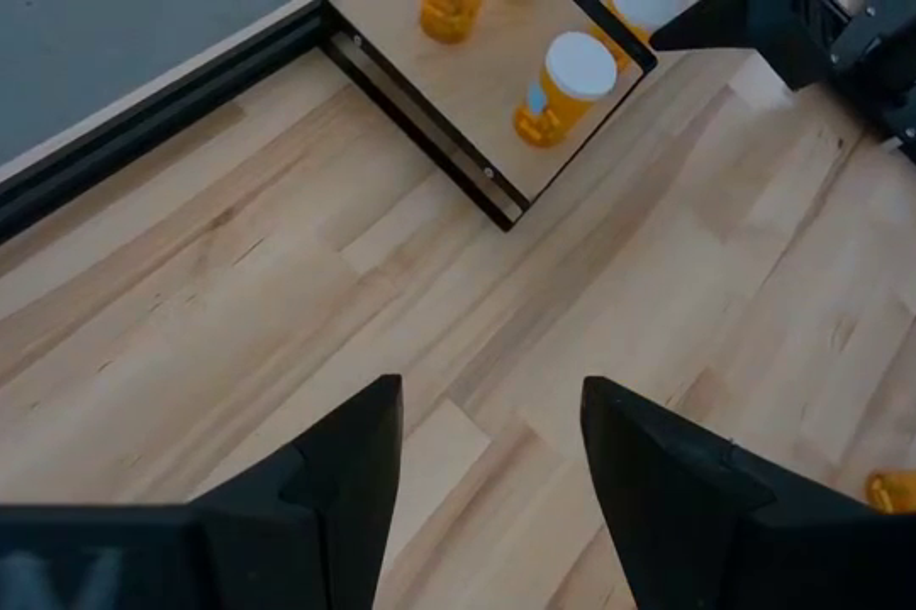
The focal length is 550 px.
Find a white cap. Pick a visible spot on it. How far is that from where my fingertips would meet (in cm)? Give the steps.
Where the fingertips would meet: at (502, 406), depth ≈ 11.0 cm
White cap: at (580, 66), depth ≈ 32.8 cm
Forward = object depth − fingertip depth = 32.8 − 11.0 = 21.8 cm
Right of the fingertips ≈ 6.7 cm
Down from the fingertips ≈ -16.5 cm
Distance = √(forward² + right² + down²) = √(21.8² + 6.7² + (-16.5)²) = 28.1 cm
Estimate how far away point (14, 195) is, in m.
0.318
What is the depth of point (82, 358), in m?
0.310
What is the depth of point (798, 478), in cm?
6.7
